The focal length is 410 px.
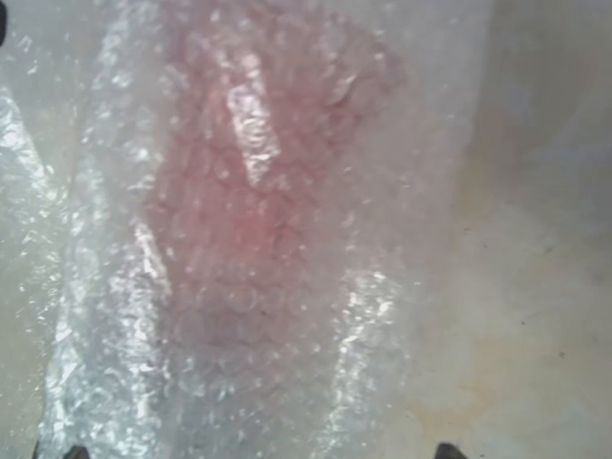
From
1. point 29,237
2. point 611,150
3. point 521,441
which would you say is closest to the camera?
point 611,150

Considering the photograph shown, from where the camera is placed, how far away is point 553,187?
0.624 ft

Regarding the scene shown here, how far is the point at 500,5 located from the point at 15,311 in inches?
12.70

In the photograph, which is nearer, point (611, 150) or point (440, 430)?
point (611, 150)

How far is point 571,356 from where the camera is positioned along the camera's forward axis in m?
0.198

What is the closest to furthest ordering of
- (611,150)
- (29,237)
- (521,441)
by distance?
(611,150)
(521,441)
(29,237)

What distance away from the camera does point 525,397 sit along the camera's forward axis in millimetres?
204

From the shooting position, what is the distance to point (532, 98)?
0.187 m

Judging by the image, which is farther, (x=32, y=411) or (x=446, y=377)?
(x=32, y=411)

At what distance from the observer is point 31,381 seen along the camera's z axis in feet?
0.857

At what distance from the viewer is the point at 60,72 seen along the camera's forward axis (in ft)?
0.740

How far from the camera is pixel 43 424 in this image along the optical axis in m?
0.263

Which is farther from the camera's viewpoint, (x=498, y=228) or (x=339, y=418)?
(x=339, y=418)

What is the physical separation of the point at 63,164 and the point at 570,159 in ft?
0.872

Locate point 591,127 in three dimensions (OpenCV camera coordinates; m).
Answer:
(0.119, -0.041, 0.185)

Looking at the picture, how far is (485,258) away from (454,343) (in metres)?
0.041

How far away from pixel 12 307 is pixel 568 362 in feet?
1.052

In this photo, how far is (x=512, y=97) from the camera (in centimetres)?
18.8

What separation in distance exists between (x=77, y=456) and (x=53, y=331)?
20.5 cm

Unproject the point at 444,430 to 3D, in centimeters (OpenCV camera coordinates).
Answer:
(6.7, 9.3, 21.4)

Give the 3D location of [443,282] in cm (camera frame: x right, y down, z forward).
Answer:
(6.4, 2.4, 20.4)

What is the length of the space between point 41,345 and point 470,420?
0.259 meters

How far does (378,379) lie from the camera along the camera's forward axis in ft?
0.709
